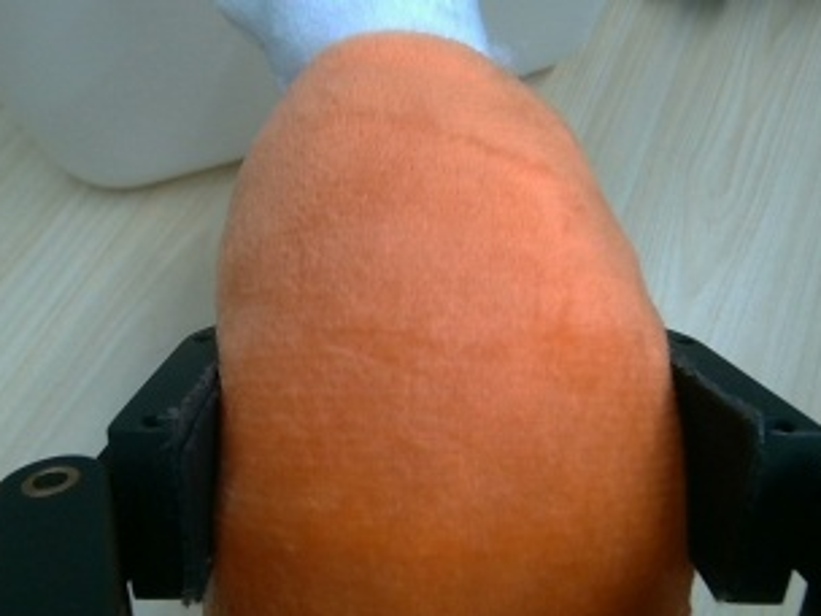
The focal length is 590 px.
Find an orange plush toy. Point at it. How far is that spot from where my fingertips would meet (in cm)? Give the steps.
Where the fingertips would meet: pixel (433, 363), depth ≈ 11.4 cm
Orange plush toy: pixel (452, 487), depth ≈ 6.5 cm
Forward = object depth − fingertip depth = 6.5 − 11.4 = -4.9 cm
Right of the fingertips ≈ -0.2 cm
Down from the fingertips ≈ 1.1 cm
Distance = √(forward² + right² + down²) = √((-4.9)² + (-0.2)² + 1.1²) = 5.0 cm
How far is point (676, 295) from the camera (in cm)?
24.3
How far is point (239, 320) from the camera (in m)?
0.078
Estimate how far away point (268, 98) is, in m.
0.217
